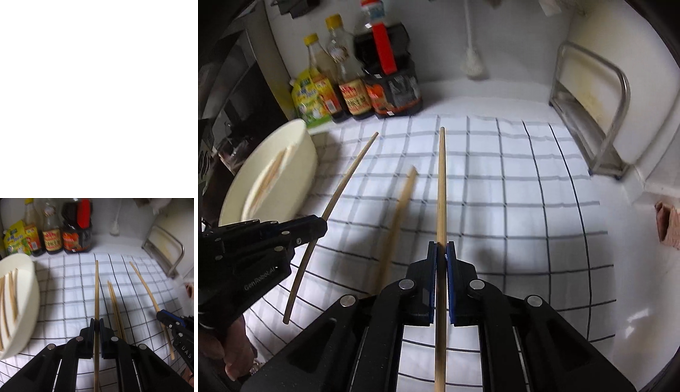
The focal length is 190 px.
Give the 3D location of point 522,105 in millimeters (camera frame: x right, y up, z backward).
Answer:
(172, 208, -318)

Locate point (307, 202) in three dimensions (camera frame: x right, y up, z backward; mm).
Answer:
(-215, 6, -246)

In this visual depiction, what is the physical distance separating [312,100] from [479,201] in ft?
1.613

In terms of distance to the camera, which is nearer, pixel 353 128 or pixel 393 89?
pixel 393 89

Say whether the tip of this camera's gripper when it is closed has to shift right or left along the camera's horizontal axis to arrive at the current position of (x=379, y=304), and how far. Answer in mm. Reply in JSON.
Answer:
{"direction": "left", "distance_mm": 24}

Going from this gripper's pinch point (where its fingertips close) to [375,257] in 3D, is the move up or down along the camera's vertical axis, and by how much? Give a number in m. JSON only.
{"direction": "down", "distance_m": 0.020}

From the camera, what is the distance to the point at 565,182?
0.195 m

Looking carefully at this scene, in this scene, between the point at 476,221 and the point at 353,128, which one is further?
the point at 353,128

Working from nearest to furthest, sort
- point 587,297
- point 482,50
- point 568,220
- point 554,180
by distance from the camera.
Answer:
1. point 587,297
2. point 568,220
3. point 554,180
4. point 482,50

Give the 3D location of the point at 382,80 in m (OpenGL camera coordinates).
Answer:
(-0.097, 0.211, -0.249)

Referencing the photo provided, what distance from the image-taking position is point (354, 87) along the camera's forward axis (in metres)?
0.283

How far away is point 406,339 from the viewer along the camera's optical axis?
14.0 centimetres

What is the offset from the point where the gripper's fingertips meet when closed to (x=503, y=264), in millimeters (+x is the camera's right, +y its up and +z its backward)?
(61, -21, -39)

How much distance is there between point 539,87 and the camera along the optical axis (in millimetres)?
300

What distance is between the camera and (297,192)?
22.0cm

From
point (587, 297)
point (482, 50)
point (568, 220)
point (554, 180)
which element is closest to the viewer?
point (587, 297)

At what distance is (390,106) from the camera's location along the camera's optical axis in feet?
0.967

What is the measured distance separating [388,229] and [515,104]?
13.53 inches

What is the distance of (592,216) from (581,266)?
63 mm

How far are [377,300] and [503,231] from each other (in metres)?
0.153

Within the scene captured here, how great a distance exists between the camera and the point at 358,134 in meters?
0.296

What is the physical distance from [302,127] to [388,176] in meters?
0.190

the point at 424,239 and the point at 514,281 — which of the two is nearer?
the point at 514,281

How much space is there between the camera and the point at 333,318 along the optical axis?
5.1cm

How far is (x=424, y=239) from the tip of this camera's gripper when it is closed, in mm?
67

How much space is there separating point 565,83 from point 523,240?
322mm

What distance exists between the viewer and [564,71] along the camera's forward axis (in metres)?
0.228
